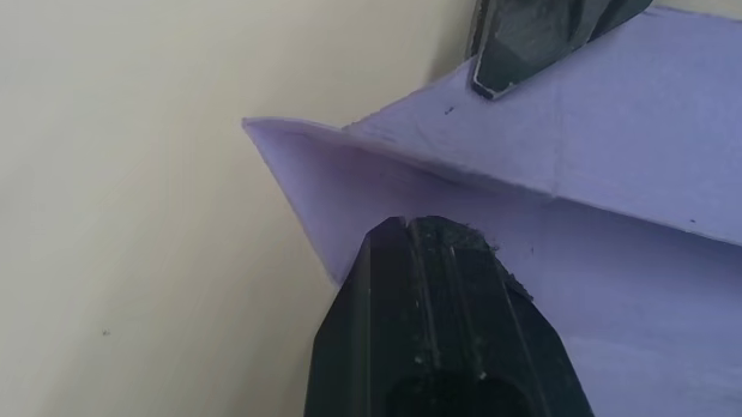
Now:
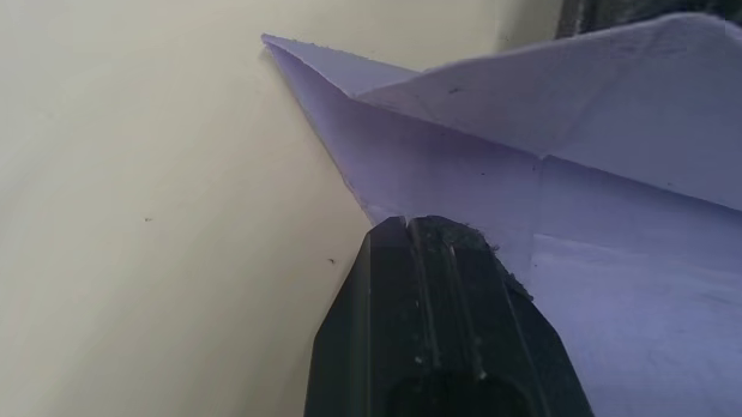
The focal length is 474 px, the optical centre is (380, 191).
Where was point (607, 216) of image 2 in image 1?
[613, 304]
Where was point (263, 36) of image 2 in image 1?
[243, 121]
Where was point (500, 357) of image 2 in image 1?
on the gripper
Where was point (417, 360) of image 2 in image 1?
on the gripper
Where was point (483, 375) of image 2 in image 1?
on the gripper
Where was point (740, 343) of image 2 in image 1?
out of view
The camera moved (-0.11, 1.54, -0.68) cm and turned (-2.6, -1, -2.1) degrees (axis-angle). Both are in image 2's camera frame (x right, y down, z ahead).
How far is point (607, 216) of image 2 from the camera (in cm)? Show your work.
Same point in image 1: (613, 304)
Lens distortion: small
With the camera's turn undone = (613, 304) rotated by (2.6, 1, 2.1) degrees = (617, 291)
Disparity in y = 291 − 216 = 75 px
Pixels from centre = 291 − 191 = 100 px
Depth = (focal length × move down − pixels from centre × move ahead) / disparity = (474 × 1.54 − 100 × (-0.68)) / 75 = (729.96 − (-68)) / 75 = 797.96 / 75 = 10.6 cm
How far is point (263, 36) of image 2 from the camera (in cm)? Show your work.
Same point in image 1: (243, 121)
Lens distortion: small
With the camera's turn undone = (243, 121) rotated by (2.6, 1, 2.1) degrees = (254, 94)
Disparity in y = 94 − 36 = 58 px
Pixels from centre = 94 − 191 = -97 px
Depth = (focal length × move down − pixels from centre × move ahead) / disparity = (474 × 1.54 − (-97) × (-0.68)) / 58 = (729.96 − 65.96) / 58 = 664 / 58 = 11.4 cm
